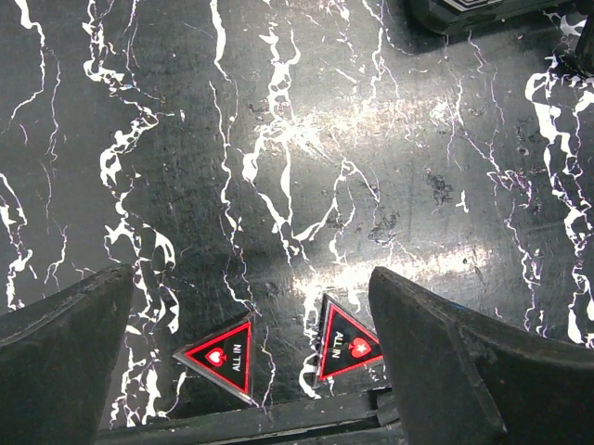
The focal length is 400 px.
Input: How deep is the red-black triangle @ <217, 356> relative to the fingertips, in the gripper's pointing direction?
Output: That'd be 0.036 metres.
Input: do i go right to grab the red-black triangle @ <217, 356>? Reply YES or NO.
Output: NO
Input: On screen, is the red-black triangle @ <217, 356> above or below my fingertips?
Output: The red-black triangle @ <217, 356> appears below the fingertips in the image.
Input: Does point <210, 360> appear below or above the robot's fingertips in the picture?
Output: Point <210, 360> appears below the robot's fingertips in the picture.
